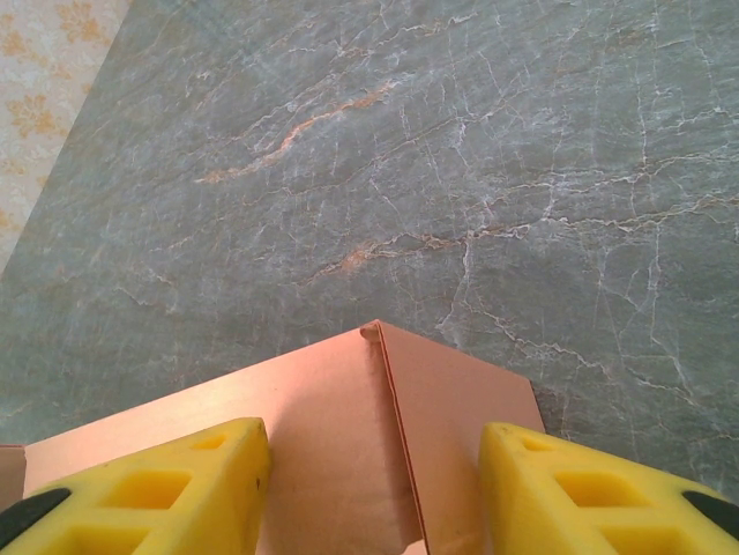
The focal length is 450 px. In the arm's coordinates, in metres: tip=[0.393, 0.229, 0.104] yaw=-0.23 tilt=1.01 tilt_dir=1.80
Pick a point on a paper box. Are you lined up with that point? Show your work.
Paper box: at (375, 411)
Where the gripper would land if lowered straight down: (375, 443)
Gap right in the picture ~ 0.007 m
Gap up in the picture ~ 0.006 m
Picture right, in the arm's axes = (cos(yaw), sin(yaw)) = (cos(-0.23), sin(-0.23)) = (0.974, -0.228)
Picture up, in the arm's axes = (-sin(yaw), cos(yaw)) = (0.228, 0.974)
Move = gap right * picture right + gap up * picture up = 0.007 * (0.974, -0.228) + 0.006 * (0.228, 0.974) = (0.008, 0.004) m
New position = tip + move = (0.393, 0.229) + (0.008, 0.004) = (0.401, 0.233) m
Distance to move = sqrt(0.008**2 + 0.004**2) = 0.009 m
Lined up (within 0.02 m)? 0.009 < 0.02, so yes
